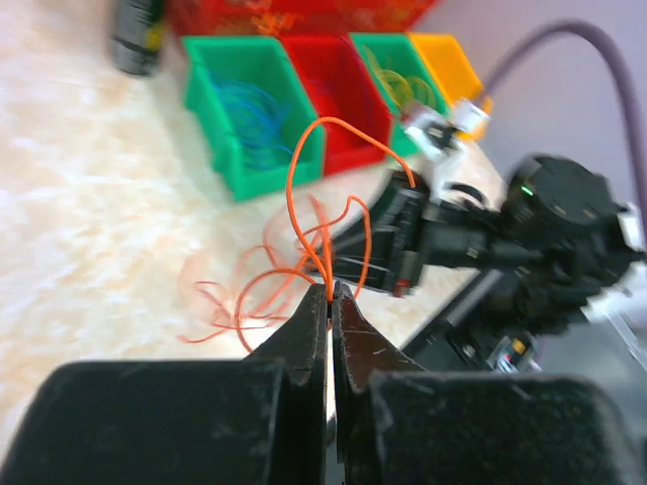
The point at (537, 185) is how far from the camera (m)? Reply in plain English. The range from the camera to the point at (537, 185) is 0.281 m.
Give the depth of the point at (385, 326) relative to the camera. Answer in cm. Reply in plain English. The camera sees the point at (385, 326) at a depth of 51.1 cm.
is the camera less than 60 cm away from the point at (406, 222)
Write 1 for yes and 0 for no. 1
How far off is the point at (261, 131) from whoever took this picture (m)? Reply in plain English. From the lens, the point at (261, 131) is about 0.525 m away.
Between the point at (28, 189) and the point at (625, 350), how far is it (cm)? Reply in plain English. A string stretched from the point at (625, 350) to the point at (28, 189) would measure 94.2 cm.
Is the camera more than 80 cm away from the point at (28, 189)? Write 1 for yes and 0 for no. 0
